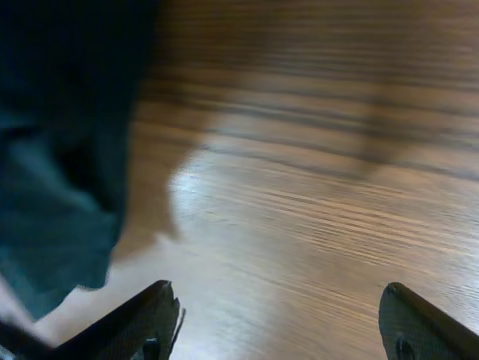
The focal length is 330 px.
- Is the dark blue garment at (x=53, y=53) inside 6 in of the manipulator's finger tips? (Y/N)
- Y.
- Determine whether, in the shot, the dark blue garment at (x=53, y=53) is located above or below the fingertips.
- Above.
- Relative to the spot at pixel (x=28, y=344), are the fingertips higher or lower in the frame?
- Higher.
